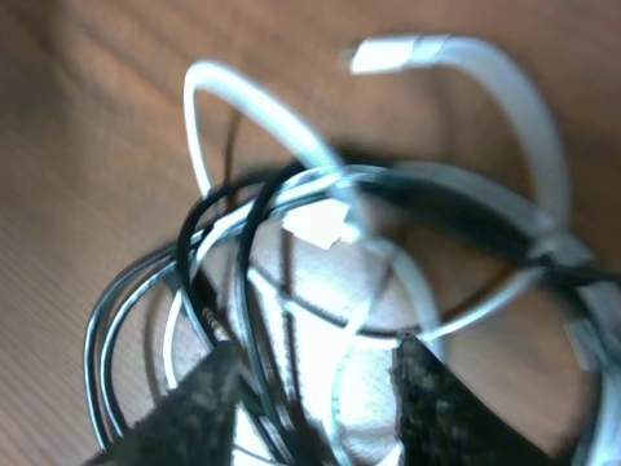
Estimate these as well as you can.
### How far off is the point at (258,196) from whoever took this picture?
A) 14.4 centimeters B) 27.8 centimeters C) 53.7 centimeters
A

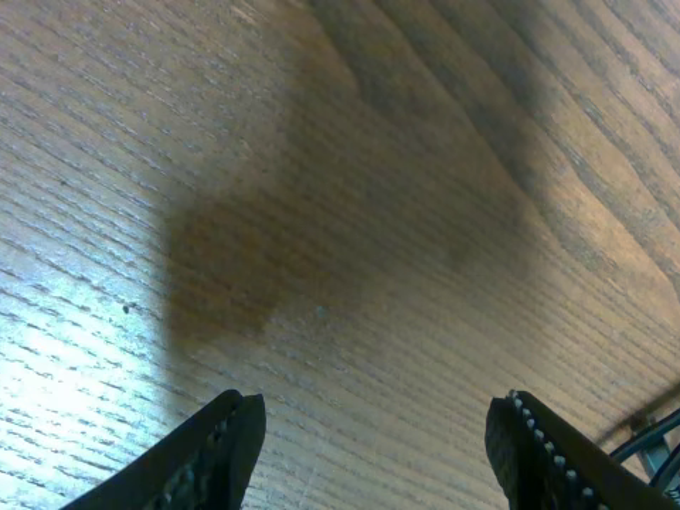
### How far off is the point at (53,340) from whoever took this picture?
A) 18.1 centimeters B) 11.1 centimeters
B

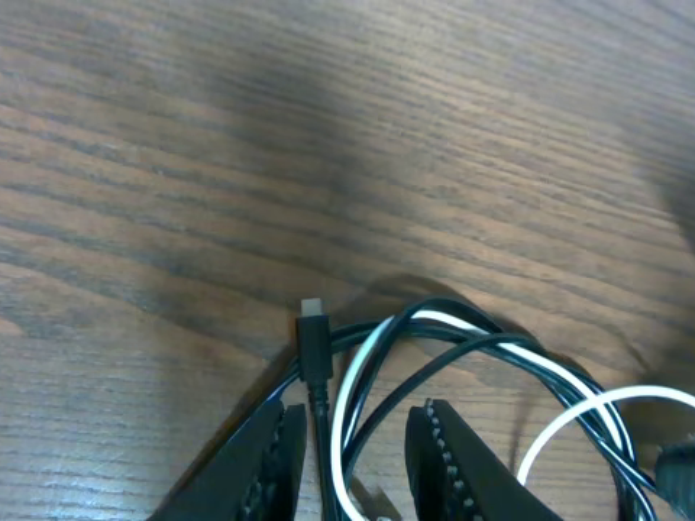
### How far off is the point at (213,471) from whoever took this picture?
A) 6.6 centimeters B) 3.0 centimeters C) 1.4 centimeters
A

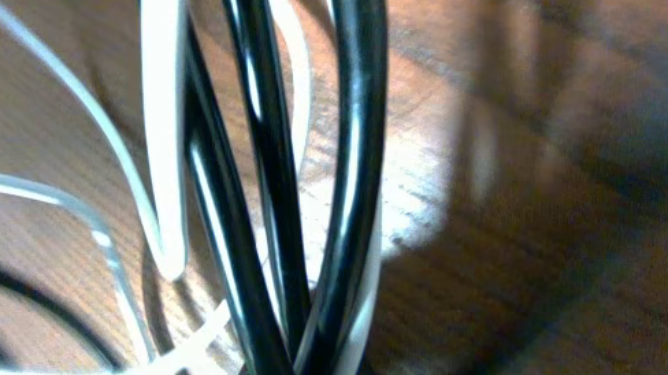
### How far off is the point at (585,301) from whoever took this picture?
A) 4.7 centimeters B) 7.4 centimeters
B

